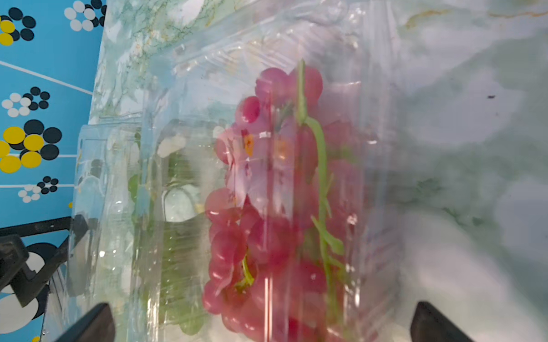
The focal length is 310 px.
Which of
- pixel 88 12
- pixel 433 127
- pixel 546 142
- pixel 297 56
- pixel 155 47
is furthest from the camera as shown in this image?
pixel 88 12

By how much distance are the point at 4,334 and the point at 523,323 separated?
0.768m

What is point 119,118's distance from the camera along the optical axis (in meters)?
0.375

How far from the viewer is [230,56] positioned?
0.227m

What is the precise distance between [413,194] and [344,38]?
0.083m

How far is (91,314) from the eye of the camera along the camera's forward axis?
0.093 m

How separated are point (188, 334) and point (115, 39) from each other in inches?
14.63

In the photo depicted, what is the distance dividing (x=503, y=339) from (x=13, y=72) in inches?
24.86

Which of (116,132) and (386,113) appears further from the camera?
(116,132)

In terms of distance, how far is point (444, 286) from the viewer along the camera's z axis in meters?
0.130

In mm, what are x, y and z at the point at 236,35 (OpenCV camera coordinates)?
(-28, -96, 221)

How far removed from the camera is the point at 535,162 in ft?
0.370

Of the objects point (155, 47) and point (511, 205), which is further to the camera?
point (155, 47)

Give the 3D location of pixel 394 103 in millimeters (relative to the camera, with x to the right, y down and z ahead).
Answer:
(56, -30, 144)

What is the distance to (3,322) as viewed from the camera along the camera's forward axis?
1.784 feet

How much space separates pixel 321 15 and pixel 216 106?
4.03 inches

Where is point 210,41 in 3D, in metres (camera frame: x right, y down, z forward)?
(-0.052, -0.101, 0.242)

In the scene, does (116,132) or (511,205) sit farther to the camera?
(116,132)

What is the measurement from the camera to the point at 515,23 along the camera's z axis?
115 mm

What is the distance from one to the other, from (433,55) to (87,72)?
0.575 metres

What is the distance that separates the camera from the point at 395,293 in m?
0.143

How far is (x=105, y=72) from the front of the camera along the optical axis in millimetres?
421

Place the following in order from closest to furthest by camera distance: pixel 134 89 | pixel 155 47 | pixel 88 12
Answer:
pixel 155 47 → pixel 134 89 → pixel 88 12
